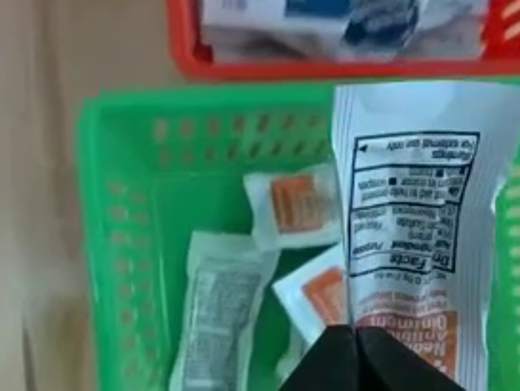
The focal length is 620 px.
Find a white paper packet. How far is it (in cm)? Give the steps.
Pixel: (294, 199)
Edge pixels: (289, 174), (299, 247)
Size in pixels = √((299 - 289)² + (247 - 174)²) = 74 px
Physical size ≈ 2.5 cm
Distance = focal length × physical size / size in pixels = 620 × 2.5 / 74 = 20.9 cm
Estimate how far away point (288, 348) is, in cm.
21.2
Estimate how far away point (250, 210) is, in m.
0.211
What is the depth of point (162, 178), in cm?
20.3
